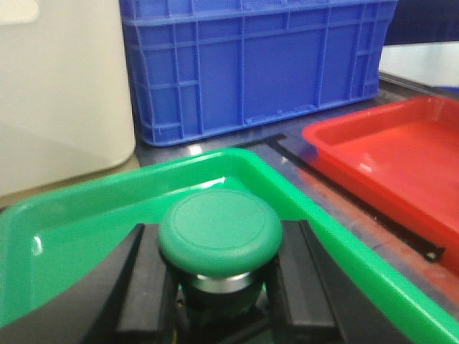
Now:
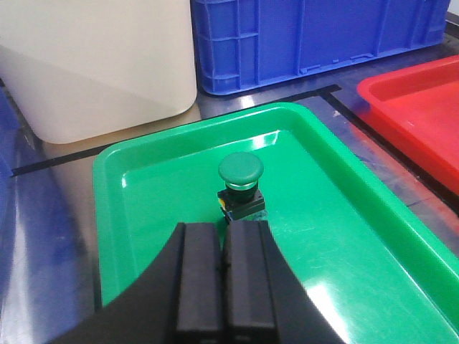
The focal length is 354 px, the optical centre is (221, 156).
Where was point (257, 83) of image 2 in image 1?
[200, 133]
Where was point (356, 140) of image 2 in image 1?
[307, 184]
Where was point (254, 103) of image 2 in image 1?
[197, 152]
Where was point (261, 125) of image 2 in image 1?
[205, 172]
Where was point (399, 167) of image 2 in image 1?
[355, 209]
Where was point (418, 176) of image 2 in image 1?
[375, 218]
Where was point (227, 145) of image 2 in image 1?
[168, 196]
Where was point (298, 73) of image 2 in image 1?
[243, 123]
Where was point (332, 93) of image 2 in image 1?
[278, 141]
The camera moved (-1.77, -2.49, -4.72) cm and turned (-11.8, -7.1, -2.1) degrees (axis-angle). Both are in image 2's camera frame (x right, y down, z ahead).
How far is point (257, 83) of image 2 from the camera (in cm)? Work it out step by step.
In image 1: (200, 133)
Lens distortion: small
Corrected for the turn = (200, 133) rotated by (11.8, 7.1, 2.1) degrees = (246, 58)
Disparity in y = 58 - 83 = -25 px
Pixels from centre = 58 - 156 = -98 px
Depth = (focal length * move down - pixels from centre * move ahead) / disparity = (354 * (-2.49) - (-98) * (-4.72)) / (-25) = (-881.46 - 462.56) / (-25) = -1344.02 / (-25) = 53.8 cm
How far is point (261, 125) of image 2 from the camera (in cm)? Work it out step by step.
In image 1: (205, 172)
Lens distortion: small
Corrected for the turn = (205, 172) rotated by (11.8, 7.1, 2.1) degrees = (250, 99)
Disparity in y = 99 - 125 = -26 px
Pixels from centre = 99 - 156 = -57 px
Depth = (focal length * move down - pixels from centre * move ahead) / disparity = (354 * (-2.49) - (-57) * (-4.72)) / (-26) = (-881.46 - 269.04) / (-26) = -1150.5 / (-26) = 44.2 cm
